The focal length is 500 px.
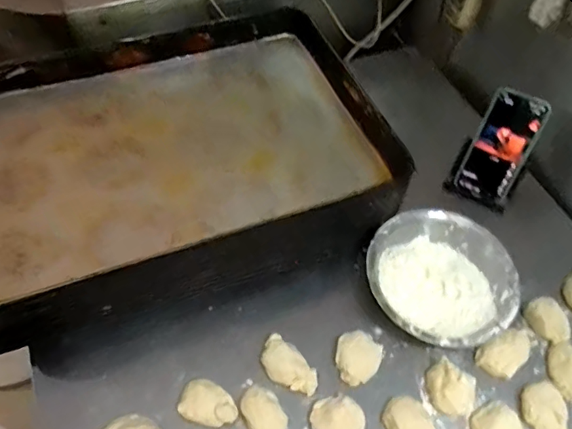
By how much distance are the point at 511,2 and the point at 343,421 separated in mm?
698

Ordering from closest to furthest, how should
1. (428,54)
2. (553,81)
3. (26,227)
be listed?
1. (26,227)
2. (553,81)
3. (428,54)

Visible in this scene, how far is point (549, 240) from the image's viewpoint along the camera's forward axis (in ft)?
2.626

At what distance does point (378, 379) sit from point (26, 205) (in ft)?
1.649

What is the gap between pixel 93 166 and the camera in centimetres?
70.5

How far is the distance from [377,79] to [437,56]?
0.117 metres

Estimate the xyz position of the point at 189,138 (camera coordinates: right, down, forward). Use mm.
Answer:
(-147, -115, 759)

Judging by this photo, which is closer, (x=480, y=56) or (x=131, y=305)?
(x=131, y=305)

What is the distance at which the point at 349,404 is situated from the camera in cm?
56.9

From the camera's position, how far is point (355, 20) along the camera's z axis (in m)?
0.902

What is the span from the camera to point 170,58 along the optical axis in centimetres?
81.6

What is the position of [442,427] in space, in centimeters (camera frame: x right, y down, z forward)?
(18.4, 25.0, 58.7)

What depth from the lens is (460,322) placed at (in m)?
0.639

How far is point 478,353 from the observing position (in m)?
0.627

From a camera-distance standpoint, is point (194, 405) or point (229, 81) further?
point (229, 81)

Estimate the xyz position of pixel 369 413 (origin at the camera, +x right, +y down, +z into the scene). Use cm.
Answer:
(9.9, 23.6, 59.0)

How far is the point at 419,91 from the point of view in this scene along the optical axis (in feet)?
3.173

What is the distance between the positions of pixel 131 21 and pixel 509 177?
621mm

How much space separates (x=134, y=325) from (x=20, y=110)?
38.6 centimetres

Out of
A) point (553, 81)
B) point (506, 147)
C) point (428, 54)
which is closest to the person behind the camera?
point (506, 147)

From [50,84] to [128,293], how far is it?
0.401 metres

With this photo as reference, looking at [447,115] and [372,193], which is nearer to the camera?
[372,193]

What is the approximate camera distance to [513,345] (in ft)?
2.066
